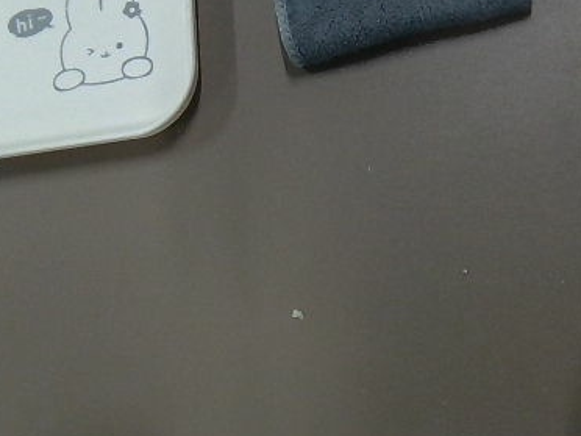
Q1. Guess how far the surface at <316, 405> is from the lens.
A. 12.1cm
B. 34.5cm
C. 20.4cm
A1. B

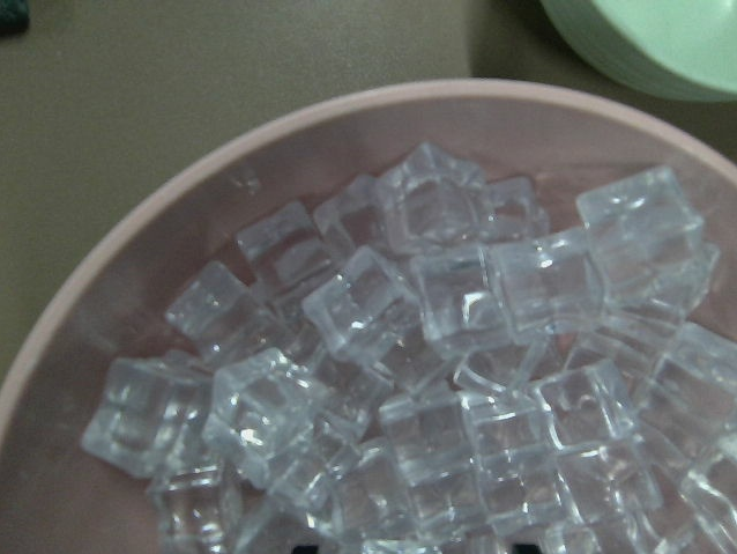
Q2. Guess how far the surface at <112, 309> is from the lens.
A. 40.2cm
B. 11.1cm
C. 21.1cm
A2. B

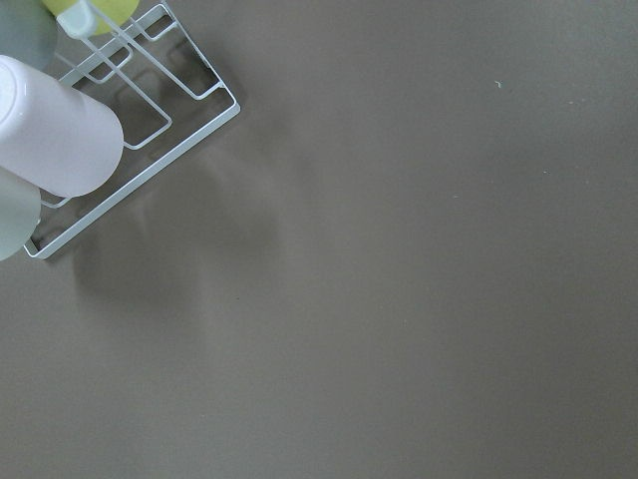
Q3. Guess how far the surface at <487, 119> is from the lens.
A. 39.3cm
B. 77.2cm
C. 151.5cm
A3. A

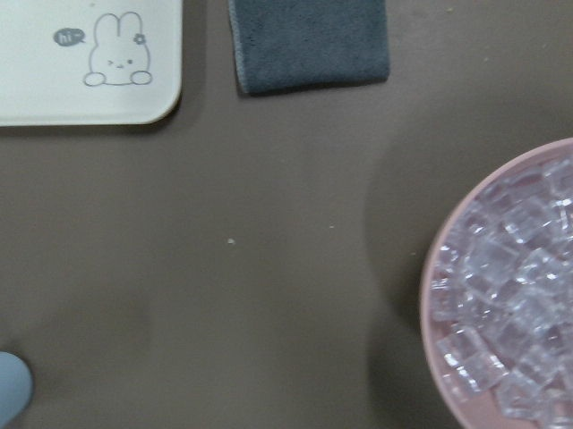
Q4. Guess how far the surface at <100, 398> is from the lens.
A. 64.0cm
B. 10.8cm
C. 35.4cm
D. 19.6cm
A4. C

